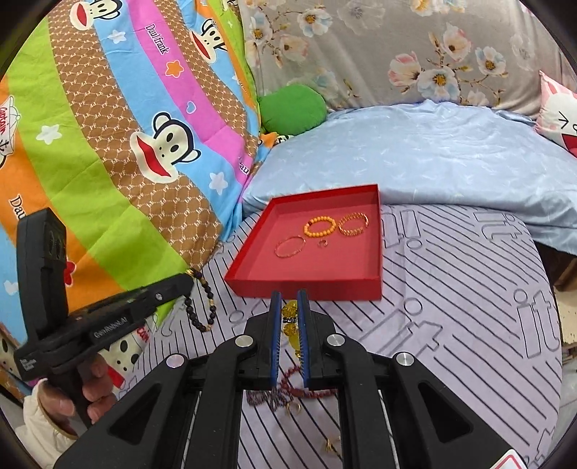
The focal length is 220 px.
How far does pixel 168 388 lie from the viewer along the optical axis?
4.9 cm

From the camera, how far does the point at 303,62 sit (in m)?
0.861

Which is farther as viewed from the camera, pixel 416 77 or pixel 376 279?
pixel 416 77

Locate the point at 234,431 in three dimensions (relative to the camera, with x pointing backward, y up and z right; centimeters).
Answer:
(-4.1, -4.8, -1.4)

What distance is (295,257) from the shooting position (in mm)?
404

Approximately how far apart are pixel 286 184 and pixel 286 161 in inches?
7.06

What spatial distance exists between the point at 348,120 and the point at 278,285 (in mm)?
909

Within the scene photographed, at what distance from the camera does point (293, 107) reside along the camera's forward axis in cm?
93.1

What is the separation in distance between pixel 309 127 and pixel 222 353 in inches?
42.19

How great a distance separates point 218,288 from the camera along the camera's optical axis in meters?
0.407

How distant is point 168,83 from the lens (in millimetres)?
451

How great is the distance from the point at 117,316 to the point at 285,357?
0.218m

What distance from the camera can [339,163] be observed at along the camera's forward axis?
56.8 cm

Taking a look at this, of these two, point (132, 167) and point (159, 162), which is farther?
point (159, 162)

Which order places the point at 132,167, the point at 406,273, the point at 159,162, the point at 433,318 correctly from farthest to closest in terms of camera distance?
the point at 159,162, the point at 132,167, the point at 406,273, the point at 433,318

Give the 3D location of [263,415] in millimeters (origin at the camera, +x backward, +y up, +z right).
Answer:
(-208, -207, -32)

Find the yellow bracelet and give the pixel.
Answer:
(290, 324)

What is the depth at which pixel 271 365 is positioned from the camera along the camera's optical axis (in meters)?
0.067
